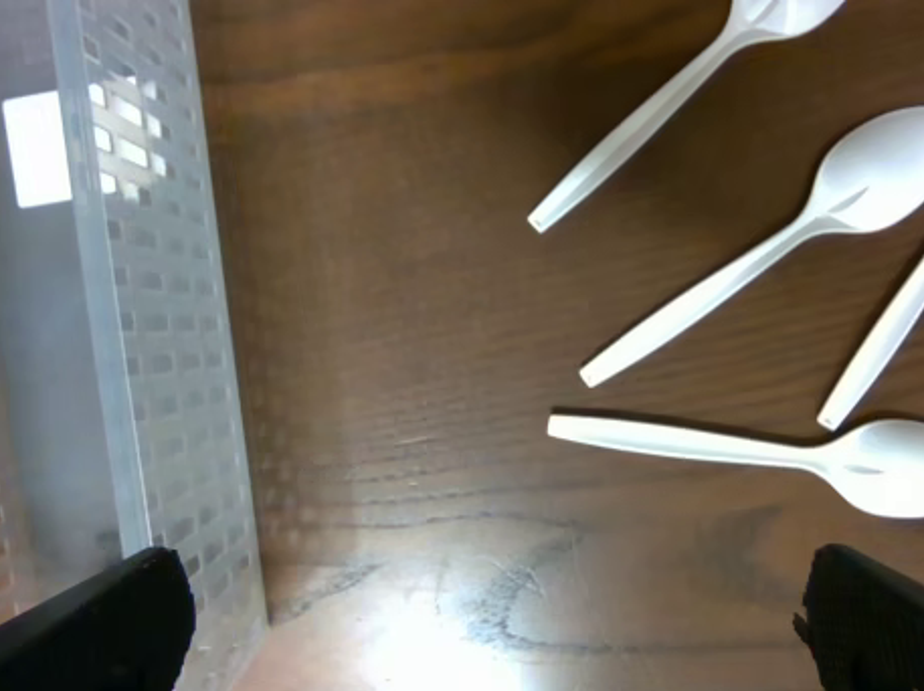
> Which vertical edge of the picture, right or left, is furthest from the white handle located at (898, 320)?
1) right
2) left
2
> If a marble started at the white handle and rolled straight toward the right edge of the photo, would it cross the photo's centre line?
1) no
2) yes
1
